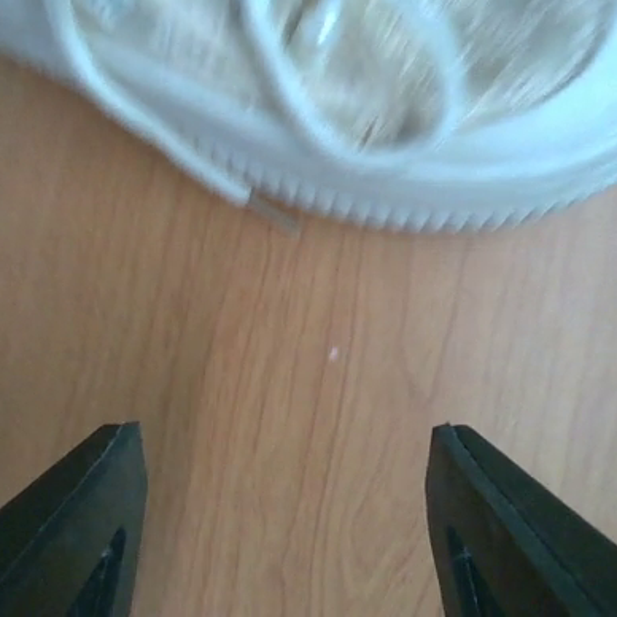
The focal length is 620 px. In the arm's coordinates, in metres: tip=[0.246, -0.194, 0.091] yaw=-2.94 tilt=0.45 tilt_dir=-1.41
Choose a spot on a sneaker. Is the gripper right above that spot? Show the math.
Sneaker: at (379, 40)
Going straight down, the gripper lands at: (281, 360)
Offset right in the image ≈ 0.021 m
Offset up in the image ≈ 0.079 m
Image right, in the arm's axes = (cos(yaw), sin(yaw)) = (cos(-2.94), sin(-2.94)) = (-0.980, -0.200)
Image up, in the arm's axes = (-sin(yaw), cos(yaw)) = (0.200, -0.980)
Move = offset right · image right + offset up · image up = 0.021 · (-0.980, -0.200) + 0.079 · (0.200, -0.980) = (-0.005, -0.082) m
Goal = tip + move = (0.246, -0.194) + (-0.005, -0.082) = (0.241, -0.276) m
Length of the move = √((-0.005)² + (-0.082)²) = 0.082 m
Lined up (within 0.02 m)? 0.082 ≥ 0.02, so no
